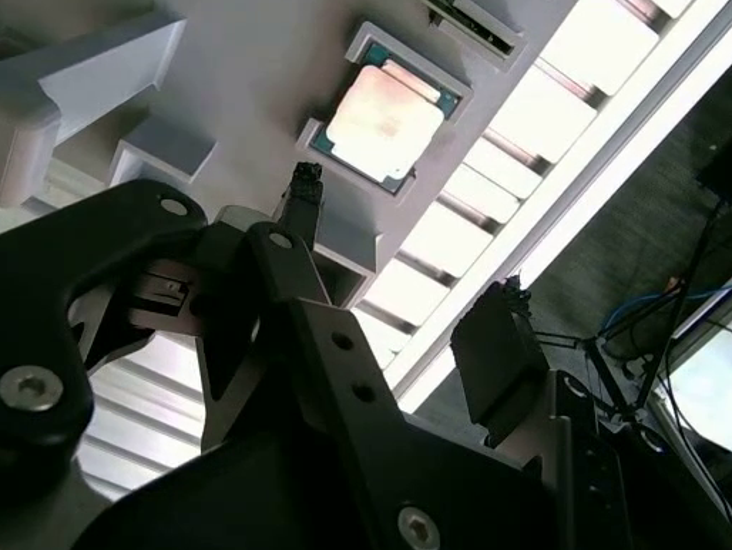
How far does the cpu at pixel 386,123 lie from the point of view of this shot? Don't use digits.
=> twenty-six centimetres
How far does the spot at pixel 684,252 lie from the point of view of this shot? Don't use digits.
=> one hundred twenty-eight centimetres
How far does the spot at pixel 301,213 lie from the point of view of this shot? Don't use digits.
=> thirteen centimetres
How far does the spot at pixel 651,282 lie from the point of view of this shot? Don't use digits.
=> one hundred thirty-two centimetres
